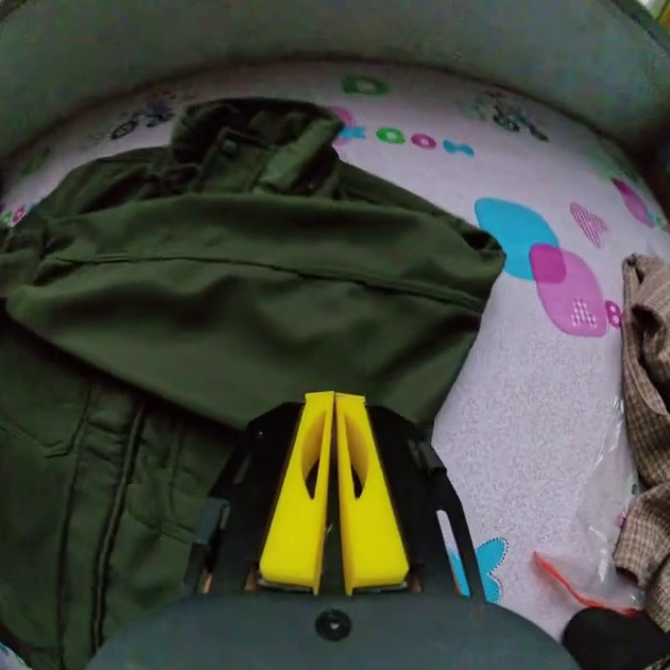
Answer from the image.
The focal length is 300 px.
The distance from the camera to the spot at pixel (x=113, y=500) is 15.9 centimeters.
Between the spot at pixel (x=198, y=176) and the spot at pixel (x=98, y=555), the one lying at greater depth is the spot at pixel (x=198, y=176).
The offset in depth of the spot at pixel (x=522, y=200) relative to the spot at pixel (x=530, y=400) is 8.6 centimeters.
The photo places the spot at pixel (x=595, y=311) at a depth of 26.0 centimeters.
The distance from the camera to the spot at pixel (x=540, y=501) is 18.8 centimeters.
